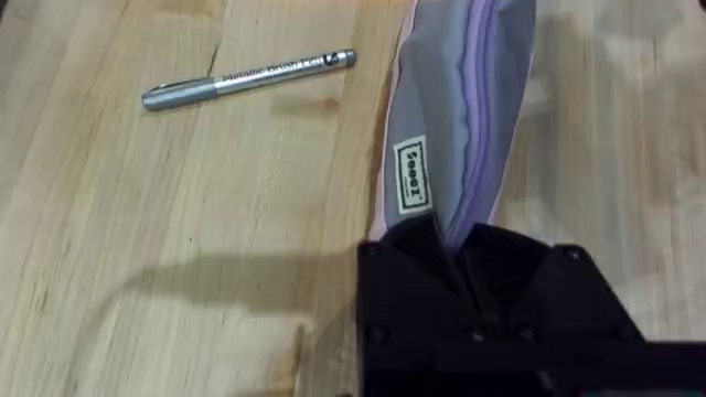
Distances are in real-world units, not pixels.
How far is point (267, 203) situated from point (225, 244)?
0.117 feet

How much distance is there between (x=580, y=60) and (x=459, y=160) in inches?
8.25

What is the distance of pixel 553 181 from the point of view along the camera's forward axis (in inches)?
11.28

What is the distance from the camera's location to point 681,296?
10.92 inches

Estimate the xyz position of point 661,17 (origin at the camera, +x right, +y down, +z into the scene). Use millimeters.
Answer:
(263, -156, 339)

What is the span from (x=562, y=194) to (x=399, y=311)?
208 millimetres

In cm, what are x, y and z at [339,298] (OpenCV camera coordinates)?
(-0.6, 5.9, 24.6)

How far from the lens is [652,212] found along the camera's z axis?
0.291m

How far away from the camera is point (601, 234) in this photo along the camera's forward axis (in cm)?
28.1

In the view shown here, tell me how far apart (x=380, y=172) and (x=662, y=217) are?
210mm

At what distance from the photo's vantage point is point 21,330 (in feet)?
0.722

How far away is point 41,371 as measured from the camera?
0.217 meters

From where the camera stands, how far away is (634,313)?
0.270m

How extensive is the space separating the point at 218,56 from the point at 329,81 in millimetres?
77

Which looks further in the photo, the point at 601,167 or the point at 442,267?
the point at 601,167

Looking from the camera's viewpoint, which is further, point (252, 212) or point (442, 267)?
point (252, 212)

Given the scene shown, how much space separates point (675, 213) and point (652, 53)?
134 mm

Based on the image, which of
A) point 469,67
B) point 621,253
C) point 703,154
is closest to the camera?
point 469,67

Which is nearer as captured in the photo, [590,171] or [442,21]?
[442,21]

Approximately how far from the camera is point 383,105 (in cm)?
28.3

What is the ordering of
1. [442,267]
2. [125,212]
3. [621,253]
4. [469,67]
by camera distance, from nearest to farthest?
[442,267]
[469,67]
[125,212]
[621,253]

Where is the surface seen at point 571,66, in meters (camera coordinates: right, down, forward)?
(0.174, -0.106, 0.314)

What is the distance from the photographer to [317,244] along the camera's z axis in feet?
0.829
